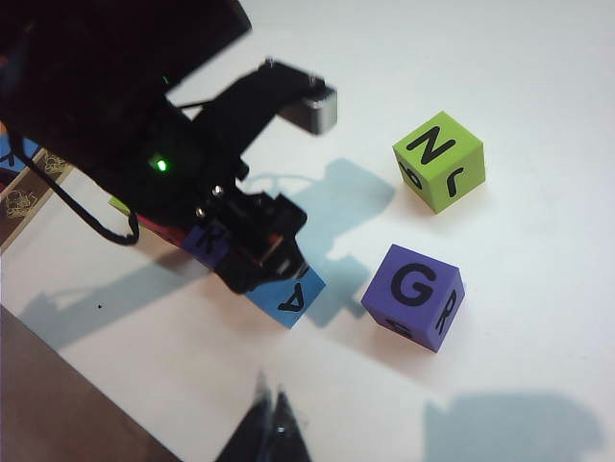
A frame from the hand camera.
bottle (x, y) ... not in the image
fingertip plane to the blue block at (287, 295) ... 21.4 centimetres
